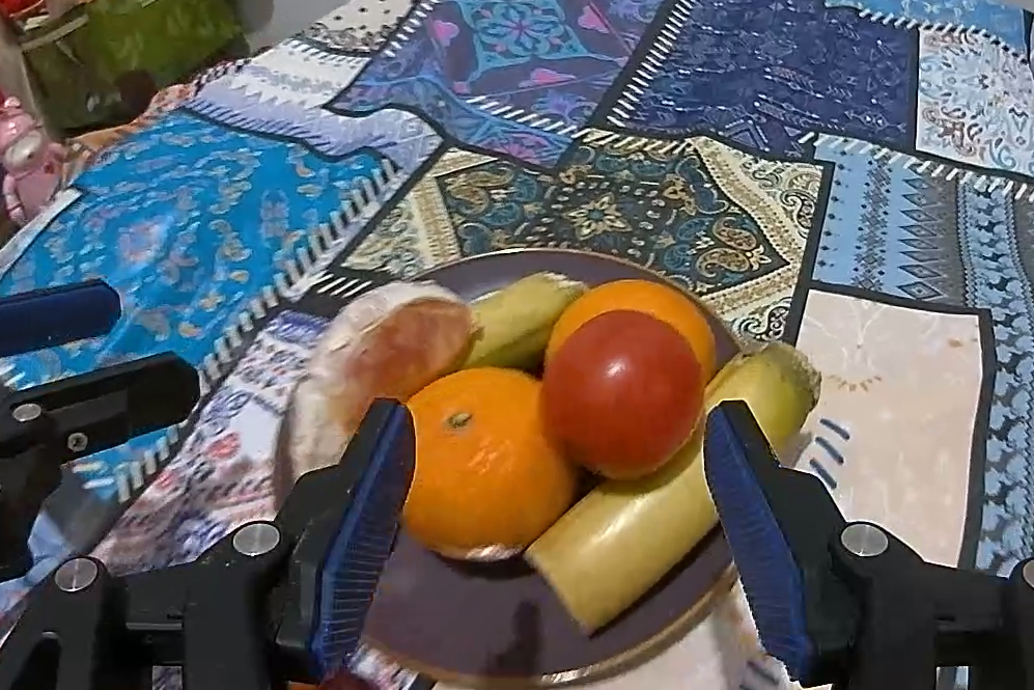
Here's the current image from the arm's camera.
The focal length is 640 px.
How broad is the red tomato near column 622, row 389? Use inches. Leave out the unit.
2
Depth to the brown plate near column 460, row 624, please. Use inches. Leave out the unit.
8
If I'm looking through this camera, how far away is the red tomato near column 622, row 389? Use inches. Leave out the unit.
7
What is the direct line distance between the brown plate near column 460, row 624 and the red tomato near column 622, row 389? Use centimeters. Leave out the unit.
11
